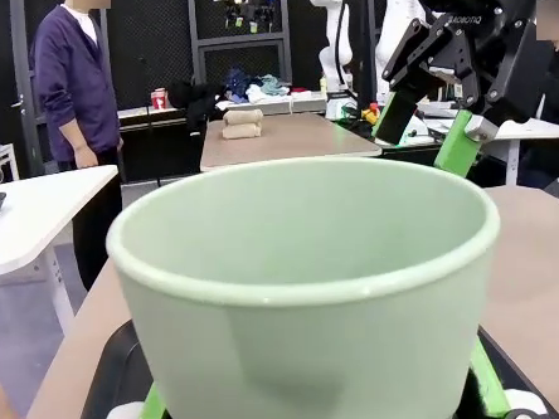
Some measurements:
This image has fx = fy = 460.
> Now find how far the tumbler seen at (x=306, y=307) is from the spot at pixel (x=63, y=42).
I get 183.9 centimeters.
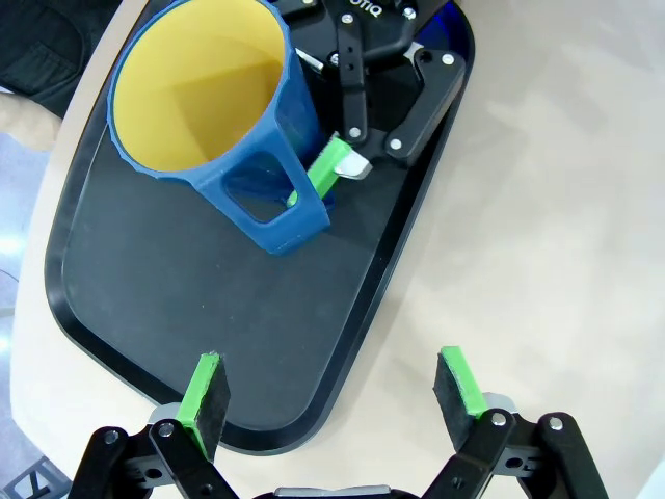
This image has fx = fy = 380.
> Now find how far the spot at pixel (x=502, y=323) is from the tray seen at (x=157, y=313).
I get 23.2 centimeters.
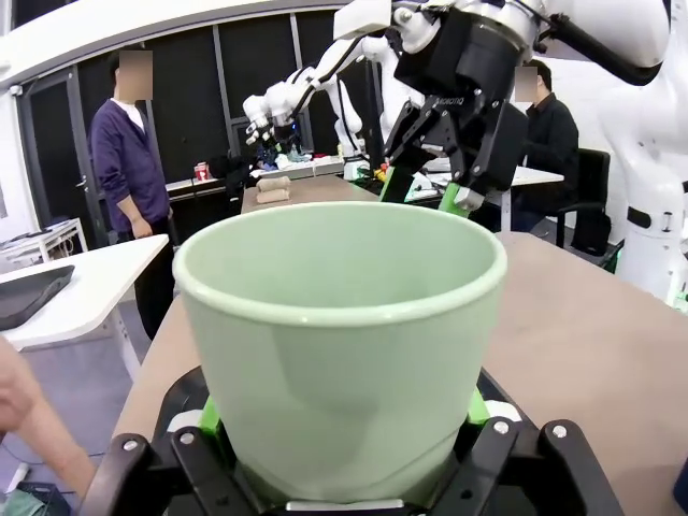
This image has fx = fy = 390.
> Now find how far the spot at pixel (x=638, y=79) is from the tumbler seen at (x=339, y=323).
I get 36.9 centimeters.
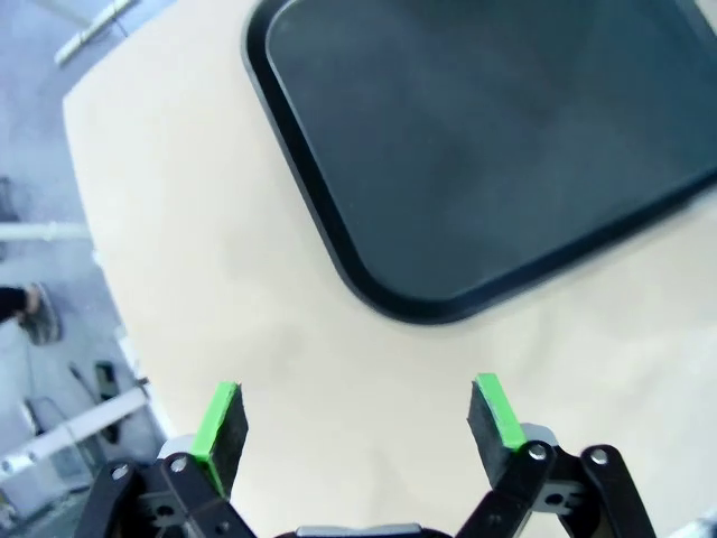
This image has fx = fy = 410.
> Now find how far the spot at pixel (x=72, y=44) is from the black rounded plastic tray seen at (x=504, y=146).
I get 191.4 centimeters.
